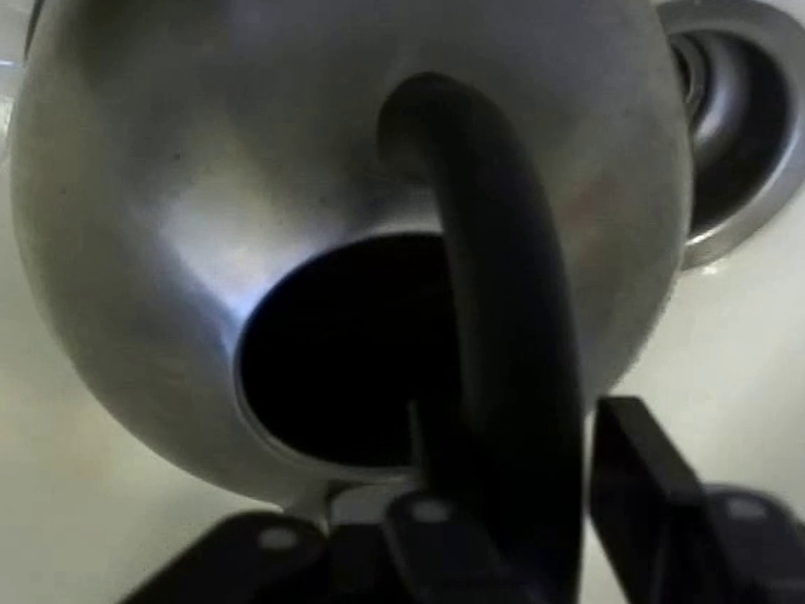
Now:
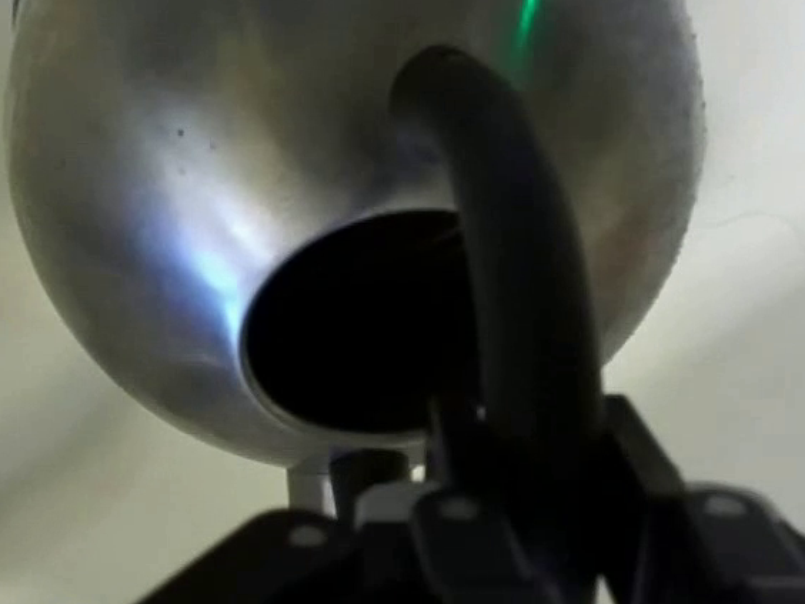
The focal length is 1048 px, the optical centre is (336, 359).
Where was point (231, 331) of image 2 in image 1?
moved
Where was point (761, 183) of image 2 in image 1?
out of view
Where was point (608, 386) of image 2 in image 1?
[791, 390]
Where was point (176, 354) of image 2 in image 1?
moved
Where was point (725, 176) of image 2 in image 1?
out of view
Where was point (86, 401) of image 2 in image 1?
hidden
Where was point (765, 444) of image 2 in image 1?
out of view
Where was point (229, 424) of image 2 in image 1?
moved
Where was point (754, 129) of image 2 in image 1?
out of view
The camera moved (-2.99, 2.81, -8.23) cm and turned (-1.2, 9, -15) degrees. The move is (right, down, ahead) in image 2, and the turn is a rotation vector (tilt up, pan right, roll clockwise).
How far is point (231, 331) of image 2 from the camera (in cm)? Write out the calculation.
Same point in image 1: it moved, so can't triangulate
Depth by eye: about 19.1 cm
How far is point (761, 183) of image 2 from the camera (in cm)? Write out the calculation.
Same point in image 1: out of view, so can't triangulate
Depth by eye: about 46.0 cm
